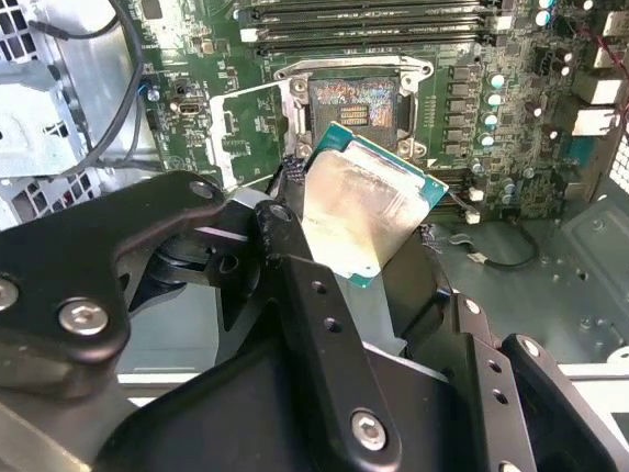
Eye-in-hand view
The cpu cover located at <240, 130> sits 31cm from the camera.
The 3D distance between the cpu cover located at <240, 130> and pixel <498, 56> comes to 18cm.
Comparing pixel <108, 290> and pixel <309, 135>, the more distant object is pixel <309, 135>.
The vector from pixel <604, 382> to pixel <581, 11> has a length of 21cm.
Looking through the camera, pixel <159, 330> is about 27cm away.
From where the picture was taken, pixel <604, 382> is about 22cm away.
